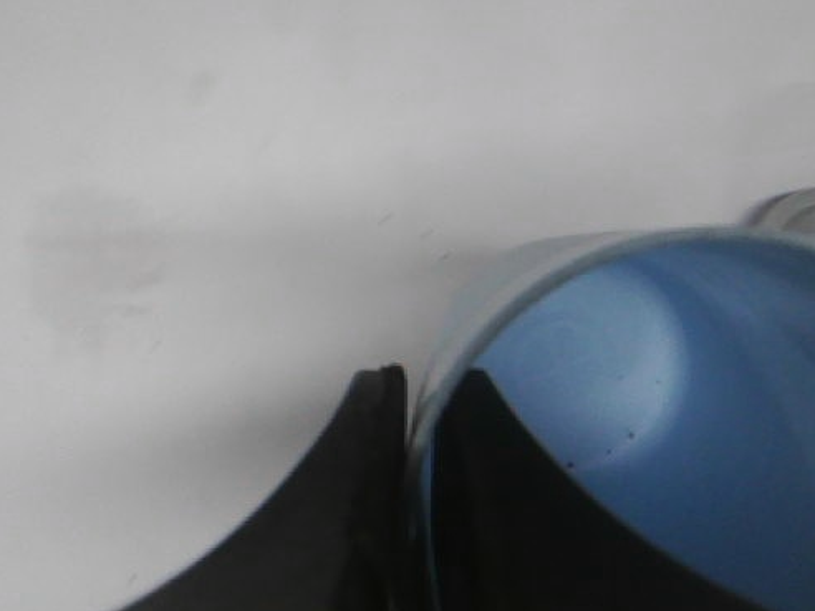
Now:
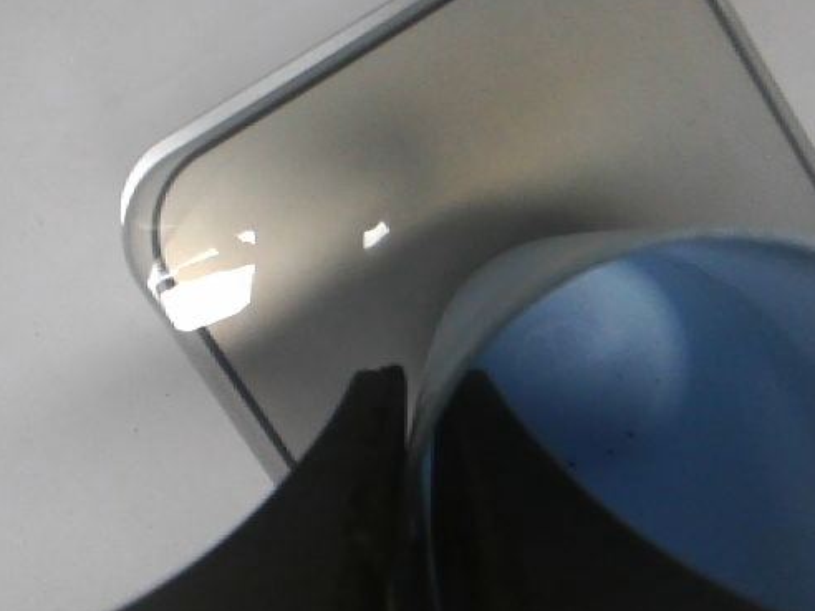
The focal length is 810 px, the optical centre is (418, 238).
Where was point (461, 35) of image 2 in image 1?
out of view
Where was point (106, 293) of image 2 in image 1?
hidden
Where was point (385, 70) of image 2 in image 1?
out of view
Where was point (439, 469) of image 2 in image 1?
on the gripper
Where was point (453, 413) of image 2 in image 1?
on the gripper
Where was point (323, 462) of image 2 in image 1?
on the gripper
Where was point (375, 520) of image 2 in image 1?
on the gripper
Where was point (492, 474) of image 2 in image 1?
on the gripper
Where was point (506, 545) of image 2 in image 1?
on the gripper
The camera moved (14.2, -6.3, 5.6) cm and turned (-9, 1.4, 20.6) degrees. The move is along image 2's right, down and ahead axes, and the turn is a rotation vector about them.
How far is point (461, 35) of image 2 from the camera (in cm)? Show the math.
In image 1: out of view, so can't triangulate
Depth by eye ≈ 17.5 cm
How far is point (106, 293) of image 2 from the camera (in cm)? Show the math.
In image 1: hidden, so can't triangulate
Depth by eye ≈ 20.5 cm
